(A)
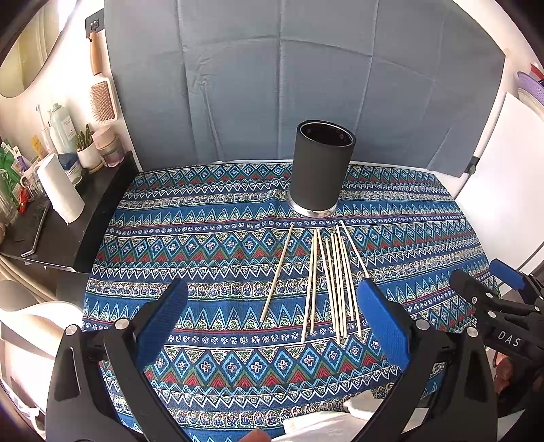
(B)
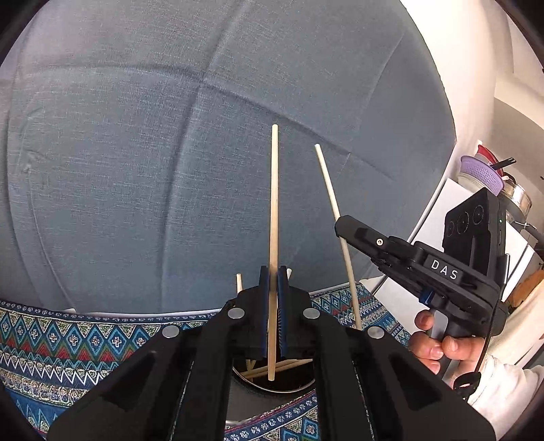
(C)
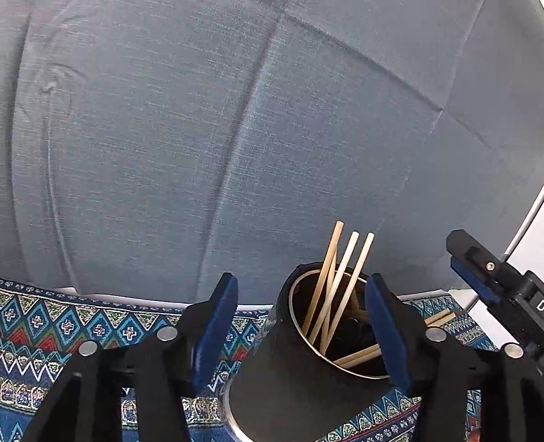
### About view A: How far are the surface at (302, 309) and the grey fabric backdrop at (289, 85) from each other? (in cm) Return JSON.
{"result_cm": 43.6}

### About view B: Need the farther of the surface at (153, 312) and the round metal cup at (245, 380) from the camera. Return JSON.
{"result": "surface at (153, 312)"}

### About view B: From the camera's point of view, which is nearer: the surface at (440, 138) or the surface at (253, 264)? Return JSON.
{"result": "surface at (253, 264)"}

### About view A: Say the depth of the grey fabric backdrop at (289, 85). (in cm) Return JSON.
{"result_cm": 38.1}

